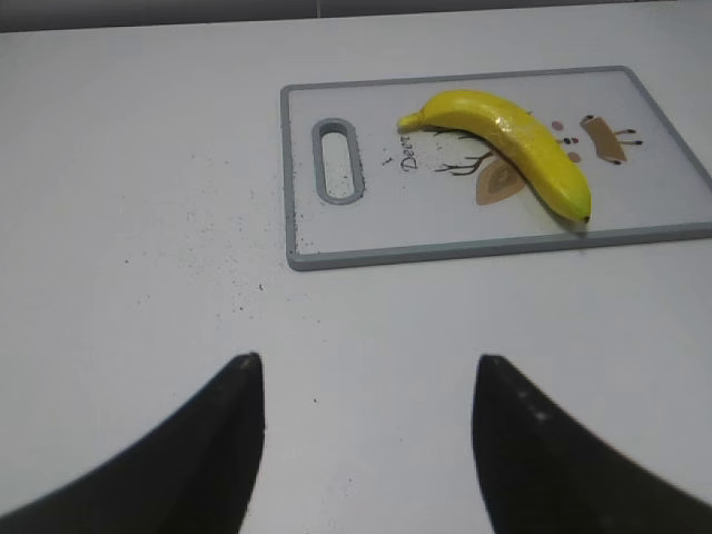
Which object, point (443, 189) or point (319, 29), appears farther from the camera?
point (319, 29)

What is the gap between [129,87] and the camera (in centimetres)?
58.0

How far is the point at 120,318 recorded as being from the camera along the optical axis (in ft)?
1.318

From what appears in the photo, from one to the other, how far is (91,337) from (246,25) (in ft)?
1.386

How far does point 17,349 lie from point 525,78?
0.511 m

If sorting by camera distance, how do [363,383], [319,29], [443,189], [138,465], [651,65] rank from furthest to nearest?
[319,29], [651,65], [443,189], [363,383], [138,465]

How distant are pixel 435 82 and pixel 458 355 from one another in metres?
0.311

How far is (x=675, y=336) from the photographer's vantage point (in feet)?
1.237

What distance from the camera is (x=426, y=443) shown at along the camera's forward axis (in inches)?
13.28

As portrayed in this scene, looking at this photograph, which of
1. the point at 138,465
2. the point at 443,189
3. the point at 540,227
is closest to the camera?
the point at 138,465

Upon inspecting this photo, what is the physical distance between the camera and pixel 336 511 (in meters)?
0.315

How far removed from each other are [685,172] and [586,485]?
1.581 feet

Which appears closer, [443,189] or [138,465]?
[138,465]

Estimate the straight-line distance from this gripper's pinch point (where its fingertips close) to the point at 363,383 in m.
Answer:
0.249

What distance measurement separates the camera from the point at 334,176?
1.593 ft

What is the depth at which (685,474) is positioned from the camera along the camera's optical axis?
321 millimetres

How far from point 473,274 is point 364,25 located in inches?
14.60

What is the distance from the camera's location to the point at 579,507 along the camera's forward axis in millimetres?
68

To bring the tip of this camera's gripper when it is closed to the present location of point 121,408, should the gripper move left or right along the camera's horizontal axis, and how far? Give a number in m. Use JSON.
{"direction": "left", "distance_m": 0.157}

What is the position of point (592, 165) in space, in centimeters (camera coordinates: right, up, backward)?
(20.4, 7.5, -48.1)

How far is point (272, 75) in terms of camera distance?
0.587 metres

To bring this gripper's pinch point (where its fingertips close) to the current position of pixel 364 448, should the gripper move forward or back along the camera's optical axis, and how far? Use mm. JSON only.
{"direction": "forward", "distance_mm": 216}

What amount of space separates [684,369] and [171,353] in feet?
1.131

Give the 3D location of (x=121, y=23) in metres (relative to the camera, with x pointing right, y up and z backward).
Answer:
(-0.294, 0.282, -0.683)

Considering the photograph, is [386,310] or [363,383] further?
[386,310]

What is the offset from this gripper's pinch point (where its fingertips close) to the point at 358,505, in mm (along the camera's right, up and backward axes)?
(-2, -114, -196)

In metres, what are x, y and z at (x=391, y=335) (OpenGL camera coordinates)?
(0.022, -0.060, -0.385)
